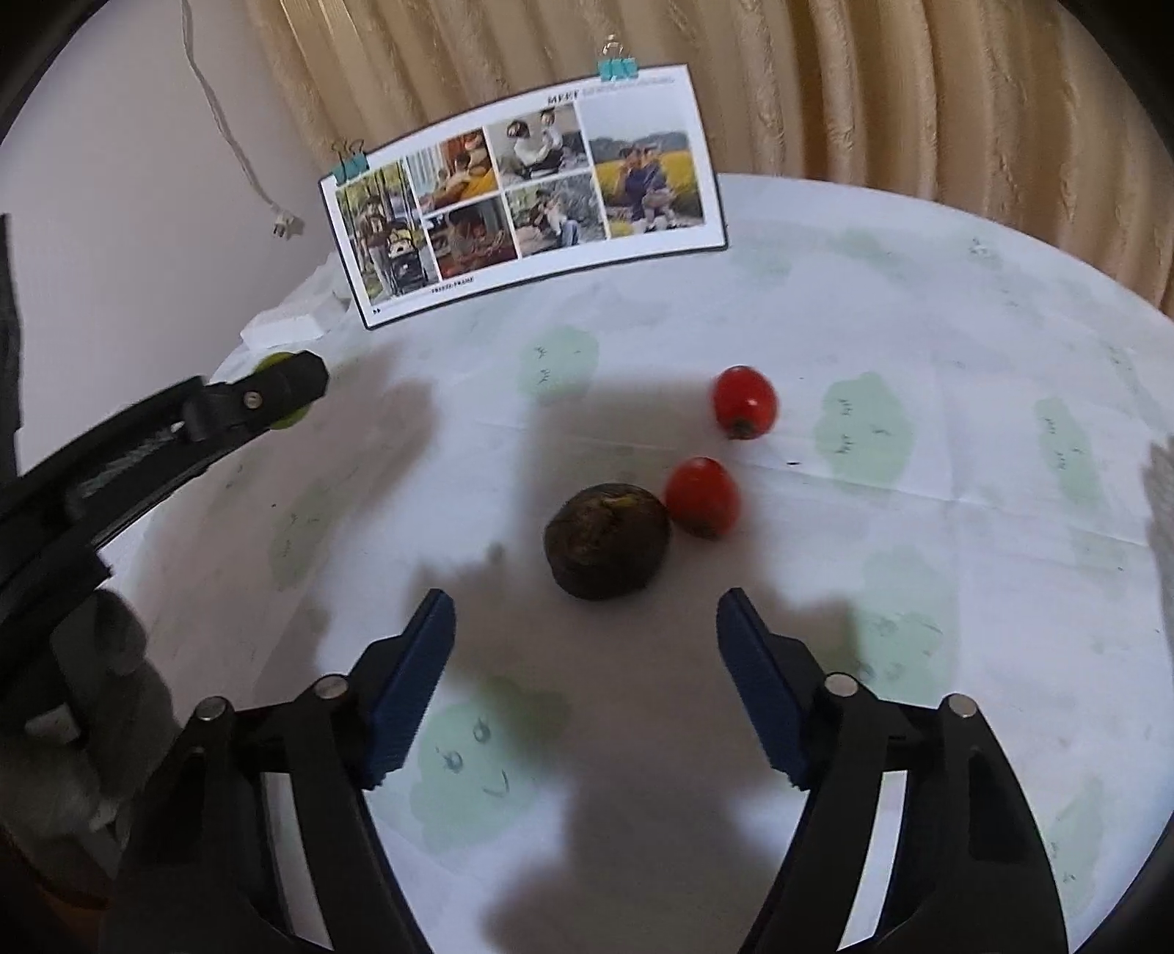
I'd like to know the width of the red cherry tomato located at x=700, y=495. (Unit: inches)
=> Approx. 1.1 inches.
Range to the red cherry tomato located at x=700, y=495 (inches)?
=> Approx. 5.6 inches.
I need the actual distance from the dark brown round fruit located at x=608, y=541 to the red cherry tomato located at x=700, y=495, not the on-screen one. (Unit: inches)
=> Approx. 1.3 inches.
